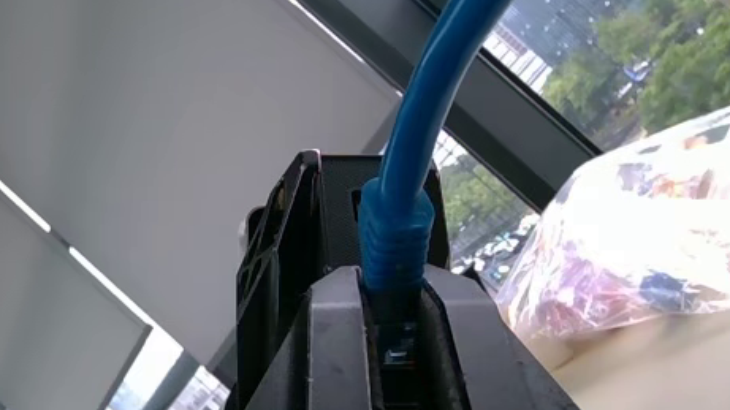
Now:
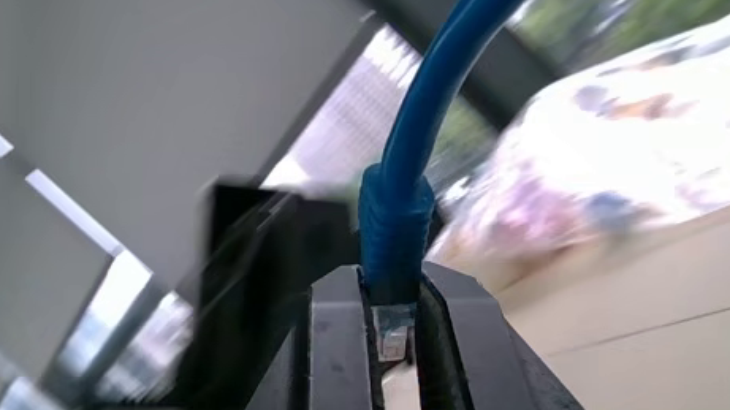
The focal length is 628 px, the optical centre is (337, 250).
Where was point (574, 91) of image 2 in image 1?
[614, 168]
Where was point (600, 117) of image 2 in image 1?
[644, 196]
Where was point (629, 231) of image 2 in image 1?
[686, 314]
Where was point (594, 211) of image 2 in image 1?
[646, 293]
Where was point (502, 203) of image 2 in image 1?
[548, 283]
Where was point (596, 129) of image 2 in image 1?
[640, 206]
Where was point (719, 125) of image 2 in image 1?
out of view
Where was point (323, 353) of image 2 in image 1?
on the gripper
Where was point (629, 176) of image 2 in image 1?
[680, 256]
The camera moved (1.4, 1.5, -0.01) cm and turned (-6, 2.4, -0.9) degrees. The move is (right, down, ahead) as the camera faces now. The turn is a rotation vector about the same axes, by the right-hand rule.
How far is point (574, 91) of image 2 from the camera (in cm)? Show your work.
Match in image 1: (614, 168)
Lens distortion: small
Without the rotation = (614, 168) rotated by (6, -2.4, 0.9) degrees = (590, 106)
Parallax in x = 590 − 574 = 16 px
Pixels from centre = 590 − 337 = 253 px
Depth = (focal length × move right − pixels from centre × move ahead) ÷ parallax = (628 × 1.4 − 253 × (-0.01)) ÷ 16 = (879.2 − (-2.53)) ÷ 16 = 881.73 ÷ 16 = 55.1 cm
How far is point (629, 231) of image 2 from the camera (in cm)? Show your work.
Match in image 1: (686, 314)
Lens distortion: small
Without the rotation = (686, 314) rotated by (6, -2.4, 0.9) degrees = (650, 252)
Parallax in x = 650 − 629 = 21 px
Pixels from centre = 650 − 337 = 313 px
Depth = (focal length × move right − pixels from centre × move ahead) ÷ parallax = (628 × 1.4 − 313 × (-0.01)) ÷ 21 = (879.2 − (-3.13)) ÷ 21 = 882.33 ÷ 21 = 42.0 cm
